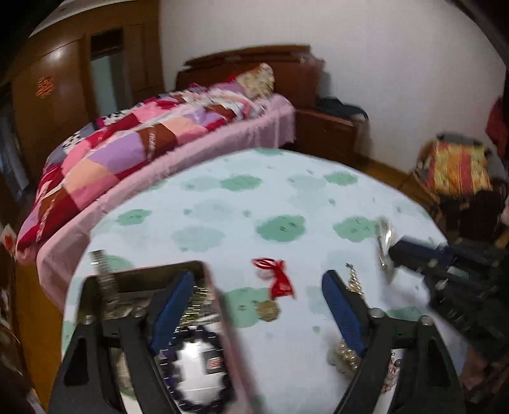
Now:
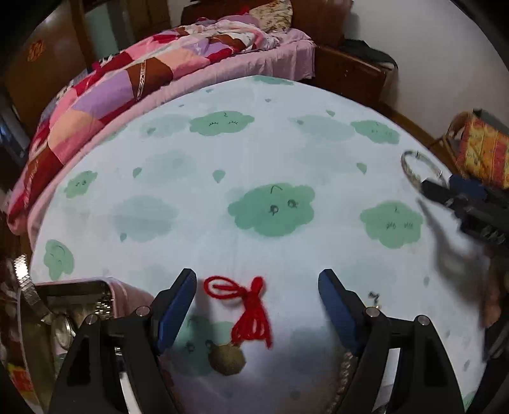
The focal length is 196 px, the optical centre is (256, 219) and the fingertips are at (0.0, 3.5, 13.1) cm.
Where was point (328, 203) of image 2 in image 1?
[313, 223]
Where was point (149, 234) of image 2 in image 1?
[205, 247]
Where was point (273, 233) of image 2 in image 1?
[284, 240]
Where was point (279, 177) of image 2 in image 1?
[283, 212]
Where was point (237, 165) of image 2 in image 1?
[257, 207]
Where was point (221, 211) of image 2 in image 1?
[252, 232]
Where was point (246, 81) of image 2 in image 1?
[251, 153]
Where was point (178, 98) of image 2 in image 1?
[201, 164]
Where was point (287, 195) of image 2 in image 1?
[288, 220]
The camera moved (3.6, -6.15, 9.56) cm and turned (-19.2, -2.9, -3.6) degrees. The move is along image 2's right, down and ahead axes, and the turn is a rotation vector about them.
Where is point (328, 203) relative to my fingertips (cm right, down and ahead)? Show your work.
Match in image 1: (313, 223)
Lens distortion: small
Corrected for the turn = (313, 223) rotated by (19.2, 2.9, 3.6) degrees = (329, 159)
Shift in y = 159 - 203 = -44 px
Pixels from centre = 159 - 219 = -60 px
Depth = (focal length * move down - pixels from centre * move ahead) / shift = (196 * (-6.15) - (-60) * 9.56) / (-44) = (-1205.4 - (-573.6)) / (-44) = -631.8 / (-44) = 14.4 cm
Right of the camera ~ 5.6 cm
Down from the camera ~ -1.2 cm
From the fingertips = (right, down, depth) - fingertips = (5.6, -1.2, 14.4) - (0.0, 3.5, 13.1) = (5.6, -4.7, 1.3) cm
Would the fingertips close on that exact spot? no
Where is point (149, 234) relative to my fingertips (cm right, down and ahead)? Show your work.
Match in image 1: (205, 247)
Lens distortion: too large to triangulate
Depth ~ 13.9 cm
Right of the camera ~ -8.5 cm
Down from the camera ~ 1.2 cm
From the fingertips = (right, down, depth) - fingertips = (-8.5, 1.2, 13.9) - (0.0, 3.5, 13.1) = (-8.5, -2.3, 0.8) cm
Would the fingertips close on that exact spot? no
